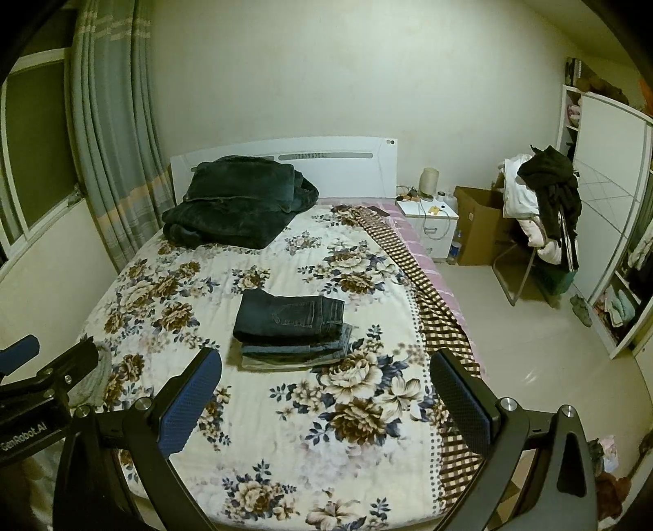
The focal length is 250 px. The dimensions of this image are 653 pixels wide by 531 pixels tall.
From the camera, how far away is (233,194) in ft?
4.488

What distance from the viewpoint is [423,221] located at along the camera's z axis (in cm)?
169.5

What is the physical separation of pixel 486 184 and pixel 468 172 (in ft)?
0.832

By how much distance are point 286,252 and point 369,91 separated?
132.6cm

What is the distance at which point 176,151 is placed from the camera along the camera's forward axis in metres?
1.602

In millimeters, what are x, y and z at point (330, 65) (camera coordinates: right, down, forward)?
(41, -1485, 1303)

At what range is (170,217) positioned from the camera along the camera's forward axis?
124.9 centimetres

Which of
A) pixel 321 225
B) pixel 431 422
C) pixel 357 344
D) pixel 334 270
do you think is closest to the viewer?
pixel 431 422

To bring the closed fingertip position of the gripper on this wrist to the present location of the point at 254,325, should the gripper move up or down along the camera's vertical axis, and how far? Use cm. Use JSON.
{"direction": "down", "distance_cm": 10.0}

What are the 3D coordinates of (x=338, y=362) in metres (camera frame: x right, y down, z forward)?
(0.045, 0.270, 0.756)

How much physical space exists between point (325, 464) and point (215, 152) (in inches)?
78.50

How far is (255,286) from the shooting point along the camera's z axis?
1048 mm

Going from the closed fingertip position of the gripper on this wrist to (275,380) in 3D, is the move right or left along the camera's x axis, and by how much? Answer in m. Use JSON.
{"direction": "left", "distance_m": 0.150}

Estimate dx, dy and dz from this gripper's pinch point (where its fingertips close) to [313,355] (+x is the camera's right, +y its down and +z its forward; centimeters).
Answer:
(-3.4, 19.8, 59.4)

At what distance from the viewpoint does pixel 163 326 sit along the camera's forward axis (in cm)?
85.1

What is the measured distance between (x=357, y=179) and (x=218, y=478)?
1.894 meters

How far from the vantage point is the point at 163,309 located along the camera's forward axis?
3.015 ft

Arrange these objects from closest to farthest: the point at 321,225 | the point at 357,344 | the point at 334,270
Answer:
the point at 357,344
the point at 334,270
the point at 321,225

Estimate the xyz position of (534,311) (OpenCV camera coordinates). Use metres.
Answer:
(1.698, 0.278, 1.494)

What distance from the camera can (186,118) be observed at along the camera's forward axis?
4.748 feet

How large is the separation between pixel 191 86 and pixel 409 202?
194.4 cm

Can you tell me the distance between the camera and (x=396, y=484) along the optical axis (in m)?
0.464

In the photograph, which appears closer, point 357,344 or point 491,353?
point 357,344

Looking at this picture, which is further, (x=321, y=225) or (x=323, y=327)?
(x=321, y=225)

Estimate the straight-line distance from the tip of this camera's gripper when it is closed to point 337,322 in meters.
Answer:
0.570

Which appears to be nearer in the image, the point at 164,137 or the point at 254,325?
the point at 254,325

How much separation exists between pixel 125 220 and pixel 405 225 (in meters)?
1.844
